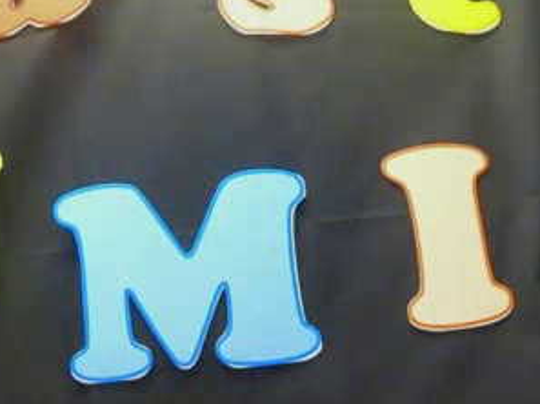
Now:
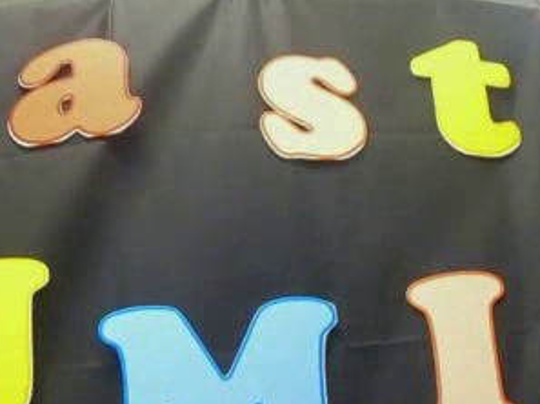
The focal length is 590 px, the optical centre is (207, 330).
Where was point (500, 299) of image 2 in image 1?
[485, 173]
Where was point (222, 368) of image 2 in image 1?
[184, 246]
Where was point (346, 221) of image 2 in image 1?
[313, 95]
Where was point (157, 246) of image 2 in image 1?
[113, 128]
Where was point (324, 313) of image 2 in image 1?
[292, 186]
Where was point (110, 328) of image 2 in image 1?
[65, 210]
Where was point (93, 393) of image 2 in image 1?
[51, 280]
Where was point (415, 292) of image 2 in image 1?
[391, 164]
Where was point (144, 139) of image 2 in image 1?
[98, 25]
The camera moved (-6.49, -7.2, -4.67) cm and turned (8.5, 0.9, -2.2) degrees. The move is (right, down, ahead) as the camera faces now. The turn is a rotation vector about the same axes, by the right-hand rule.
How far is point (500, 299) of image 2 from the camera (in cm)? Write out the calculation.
Match in image 1: (485, 173)
Lens distortion: too large to triangulate
Depth ~ 87.8 cm
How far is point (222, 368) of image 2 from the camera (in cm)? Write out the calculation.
Match in image 1: (184, 246)
Lens distortion: too large to triangulate
Depth ~ 86.3 cm
